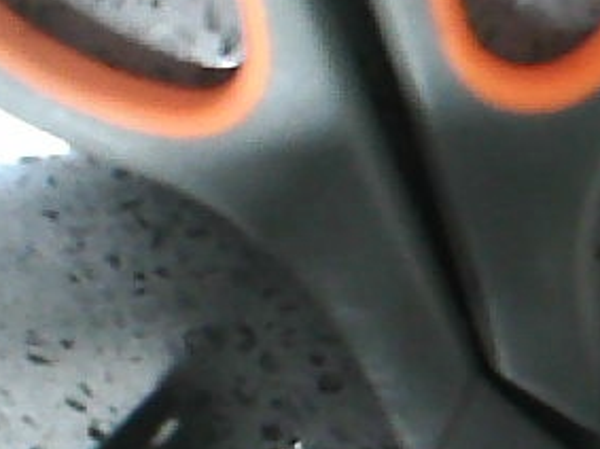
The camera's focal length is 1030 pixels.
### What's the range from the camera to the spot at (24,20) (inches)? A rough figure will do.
Estimated at 4 in.

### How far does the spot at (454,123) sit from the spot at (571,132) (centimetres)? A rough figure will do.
1 cm

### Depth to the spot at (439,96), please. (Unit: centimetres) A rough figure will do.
Around 10 cm.

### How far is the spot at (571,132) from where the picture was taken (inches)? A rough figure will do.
That's 4 in.

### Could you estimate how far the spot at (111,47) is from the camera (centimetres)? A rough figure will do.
About 11 cm.

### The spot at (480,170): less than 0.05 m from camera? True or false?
False.

